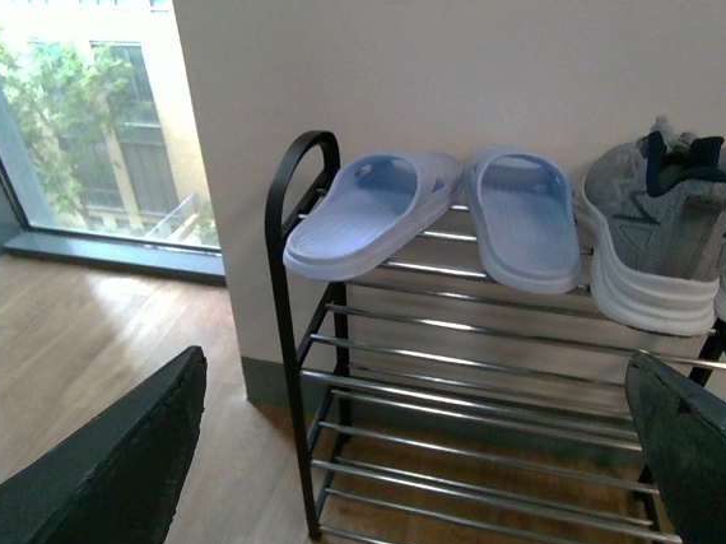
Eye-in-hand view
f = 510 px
Tool tip moves 20 cm along its heading. Still short of the shoe rack at (296,361) afterwards? Answer yes or no.
yes
How much do the fingers need to go left or right to get in line with the shoe rack at (296,361)? No need to be exact.
9 cm to the left
